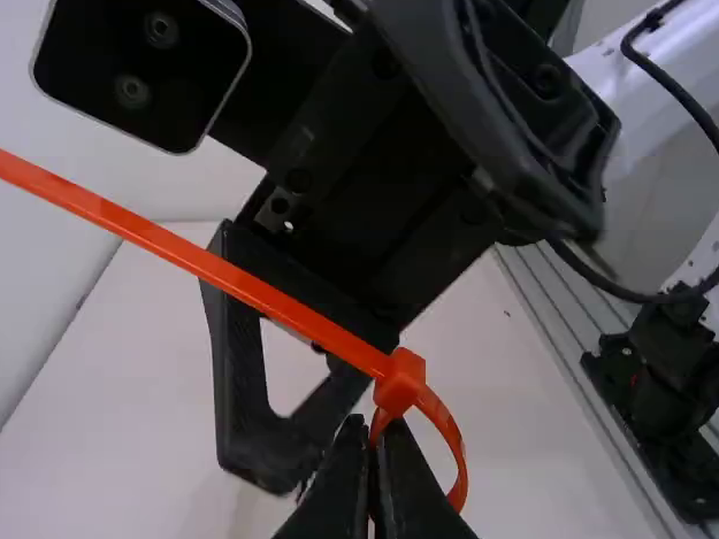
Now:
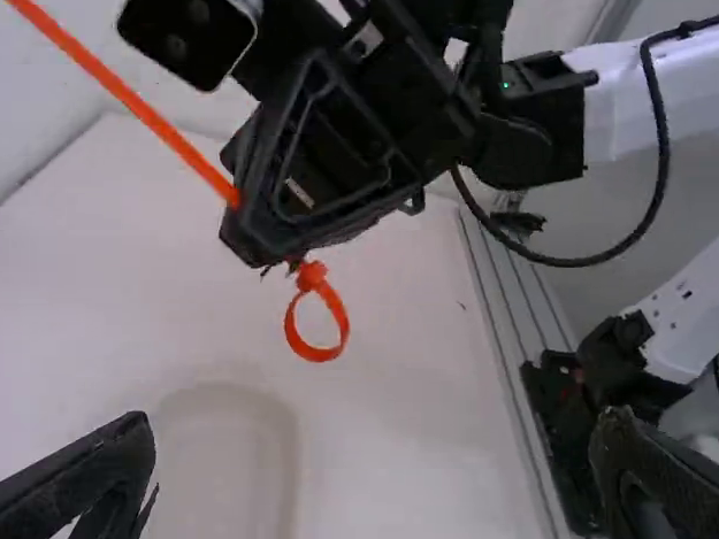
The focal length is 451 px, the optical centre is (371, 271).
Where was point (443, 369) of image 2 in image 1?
[504, 384]
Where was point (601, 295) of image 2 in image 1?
[651, 262]
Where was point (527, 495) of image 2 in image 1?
[628, 494]
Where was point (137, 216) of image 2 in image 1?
[180, 315]
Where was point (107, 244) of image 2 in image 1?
[160, 348]
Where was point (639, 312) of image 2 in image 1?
[680, 283]
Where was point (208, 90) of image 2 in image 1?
moved
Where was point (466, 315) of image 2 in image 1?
[513, 323]
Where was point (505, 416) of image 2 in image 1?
[581, 416]
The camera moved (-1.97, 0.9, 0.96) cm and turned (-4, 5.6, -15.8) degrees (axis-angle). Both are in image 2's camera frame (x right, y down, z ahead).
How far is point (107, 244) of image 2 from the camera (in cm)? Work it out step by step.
Same point in image 1: (160, 348)
Lens distortion: small
With the camera's turn undone = (160, 348) rotated by (4, -5.6, 15.8) degrees = (96, 250)
Parallax in x = 96 - 107 = -11 px
Pixels from centre = 96 - 371 = -275 px
Depth = (focal length * move right - pixels from centre * move ahead) / parallax = (451 * (-1.97) - (-275) * 0.96) / (-11) = (-888.47 - (-264)) / (-11) = -624.47 / (-11) = 56.8 cm
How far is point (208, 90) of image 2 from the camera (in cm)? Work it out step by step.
Same point in image 1: it moved, so can't triangulate
Depth by eye ~ 18.4 cm
